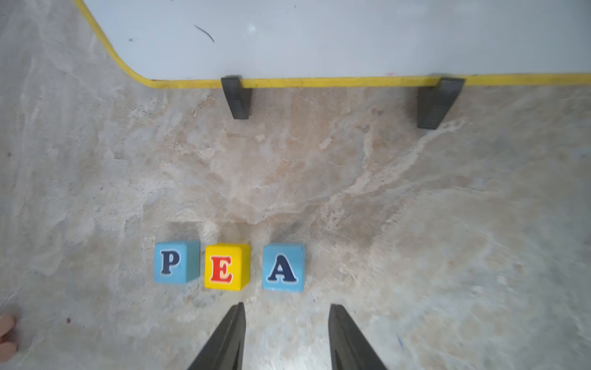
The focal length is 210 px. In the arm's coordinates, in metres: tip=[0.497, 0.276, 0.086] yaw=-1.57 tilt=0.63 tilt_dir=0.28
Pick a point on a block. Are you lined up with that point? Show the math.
Block: pixel (283, 267)
Going straight down, the gripper lands at: (302, 283)
Gap right in the picture ≈ -0.014 m
Gap up in the picture ≈ 0.010 m
Picture right, in the arm's axes = (cos(yaw), sin(yaw)) = (cos(-1.57), sin(-1.57)) = (0.001, -1.000)
Picture up, in the arm's axes = (-sin(yaw), cos(yaw)) = (1.000, 0.001)
Move = gap right * picture right + gap up * picture up = -0.014 * (0.001, -1.000) + 0.010 * (1.000, 0.001) = (0.010, 0.014) m
Goal = tip + move = (0.497, 0.276) + (0.010, 0.014) = (0.507, 0.290) m
Length of the move = sqrt(0.010^2 + 0.014^2) = 0.017 m
Lined up (within 0.02 m)? 0.017 < 0.02, so yes
